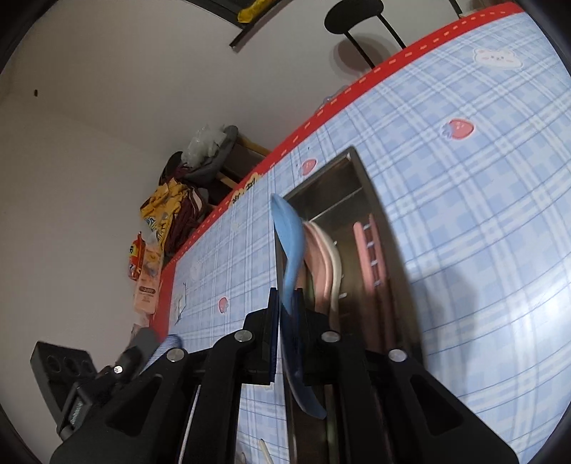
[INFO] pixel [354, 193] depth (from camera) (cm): 19
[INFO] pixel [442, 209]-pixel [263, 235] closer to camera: pixel [442, 209]
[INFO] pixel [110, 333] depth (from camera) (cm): 59
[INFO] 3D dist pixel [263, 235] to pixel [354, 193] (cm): 14
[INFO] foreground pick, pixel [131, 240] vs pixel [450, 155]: pixel [450, 155]
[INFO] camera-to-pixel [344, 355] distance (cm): 7
